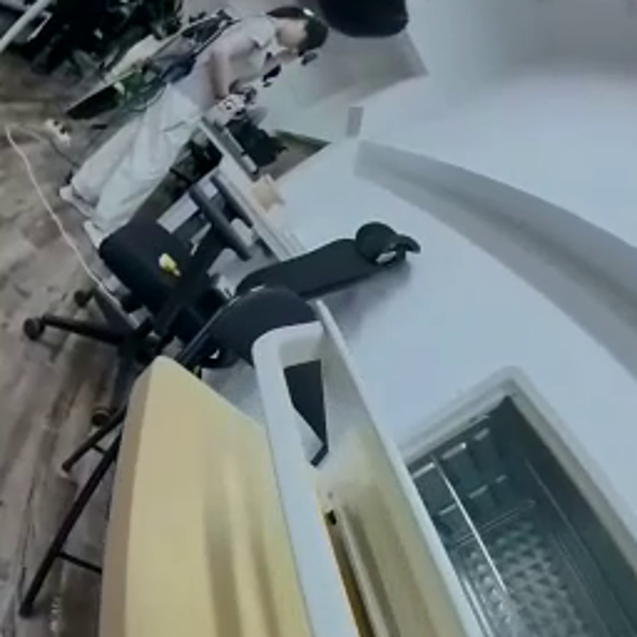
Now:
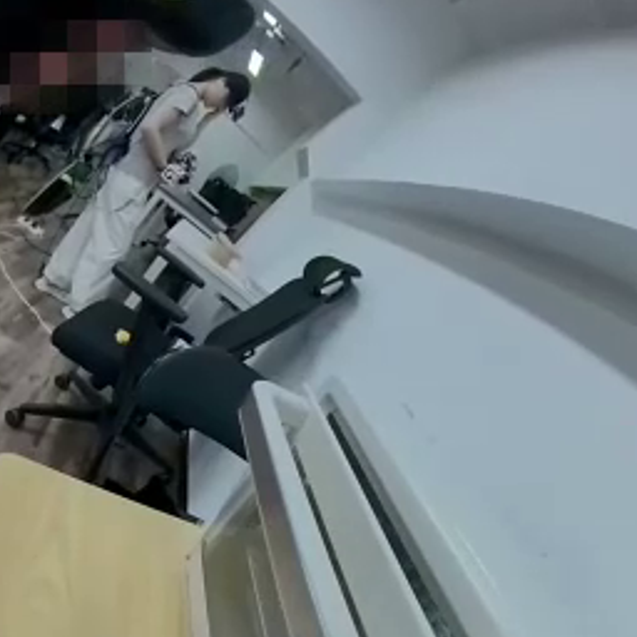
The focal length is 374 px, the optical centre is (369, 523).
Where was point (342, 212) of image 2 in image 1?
[393, 182]
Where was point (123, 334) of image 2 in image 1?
[166, 260]
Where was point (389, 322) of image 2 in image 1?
[437, 301]
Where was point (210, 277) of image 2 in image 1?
[256, 219]
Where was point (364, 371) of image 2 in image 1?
[407, 345]
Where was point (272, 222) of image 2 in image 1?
[309, 174]
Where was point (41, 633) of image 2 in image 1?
[241, 548]
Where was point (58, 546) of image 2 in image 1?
[231, 463]
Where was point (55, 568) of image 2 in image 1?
[236, 485]
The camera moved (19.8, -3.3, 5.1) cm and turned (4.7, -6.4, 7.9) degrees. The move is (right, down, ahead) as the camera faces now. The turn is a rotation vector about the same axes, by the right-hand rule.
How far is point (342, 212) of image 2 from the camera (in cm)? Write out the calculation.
In image 1: (393, 182)
Lens distortion: too large to triangulate
Depth by eye ≈ 171.0 cm
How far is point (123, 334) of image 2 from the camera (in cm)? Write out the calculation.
In image 1: (166, 260)
Lens distortion: too large to triangulate
Depth by eye ≈ 109.4 cm
